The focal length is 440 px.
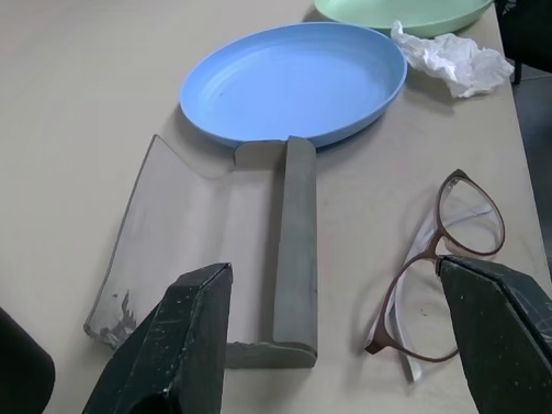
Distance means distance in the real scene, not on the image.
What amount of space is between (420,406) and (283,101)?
248 millimetres

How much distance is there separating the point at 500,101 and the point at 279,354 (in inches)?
9.54

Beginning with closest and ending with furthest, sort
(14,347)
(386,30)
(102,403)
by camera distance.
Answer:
(102,403) < (14,347) < (386,30)

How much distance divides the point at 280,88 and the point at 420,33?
0.126m

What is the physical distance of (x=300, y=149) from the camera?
0.269 metres

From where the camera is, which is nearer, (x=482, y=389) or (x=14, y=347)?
(x=482, y=389)

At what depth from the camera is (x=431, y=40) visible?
14.14 inches

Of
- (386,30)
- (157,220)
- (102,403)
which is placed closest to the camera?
(102,403)

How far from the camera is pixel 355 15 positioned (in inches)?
17.36

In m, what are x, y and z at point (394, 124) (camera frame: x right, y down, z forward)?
(0.084, -0.058, 0.305)

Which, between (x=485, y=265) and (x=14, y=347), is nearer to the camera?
(x=485, y=265)

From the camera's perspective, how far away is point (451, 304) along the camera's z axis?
0.099 meters

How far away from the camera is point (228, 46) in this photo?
1.284 ft

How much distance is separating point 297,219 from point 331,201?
0.044 m

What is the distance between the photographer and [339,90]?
0.345 meters

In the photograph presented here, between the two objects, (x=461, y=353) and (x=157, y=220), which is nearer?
(x=461, y=353)

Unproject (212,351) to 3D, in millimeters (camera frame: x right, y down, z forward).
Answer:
(-12, 27, 79)

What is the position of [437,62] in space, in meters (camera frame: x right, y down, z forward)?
(0.125, -0.112, 0.334)

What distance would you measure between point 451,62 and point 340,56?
0.092 meters

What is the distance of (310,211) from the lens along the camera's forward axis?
0.234m

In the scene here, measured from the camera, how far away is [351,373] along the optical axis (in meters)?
0.191

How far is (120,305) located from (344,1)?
40.5 centimetres

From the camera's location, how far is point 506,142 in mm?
275
